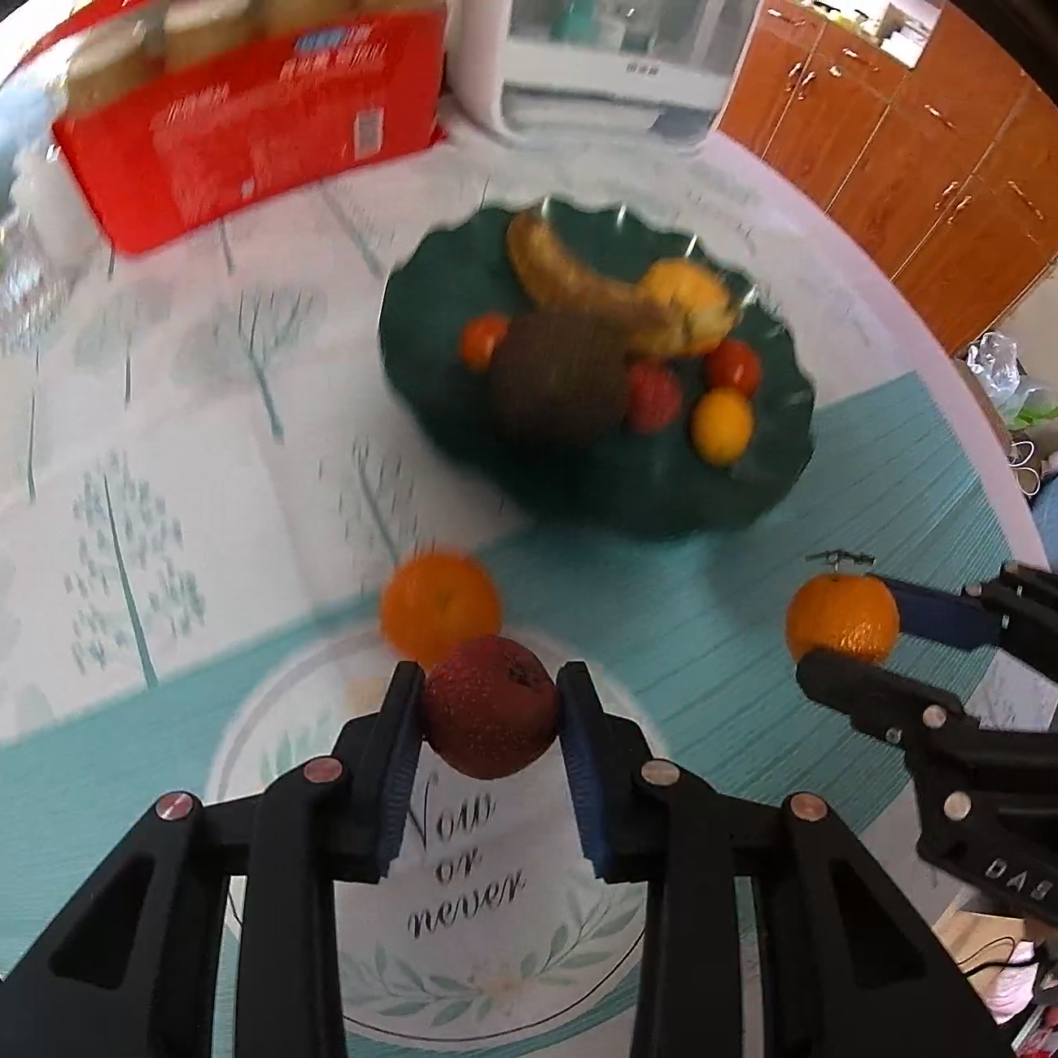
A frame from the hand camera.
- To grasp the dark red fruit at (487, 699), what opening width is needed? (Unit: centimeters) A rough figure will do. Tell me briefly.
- Around 3 centimetres, I'd say.
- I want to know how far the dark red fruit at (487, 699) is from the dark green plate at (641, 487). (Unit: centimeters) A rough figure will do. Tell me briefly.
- Best guess: 15 centimetres.
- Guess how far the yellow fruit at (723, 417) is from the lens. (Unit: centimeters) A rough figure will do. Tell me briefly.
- Close to 21 centimetres.
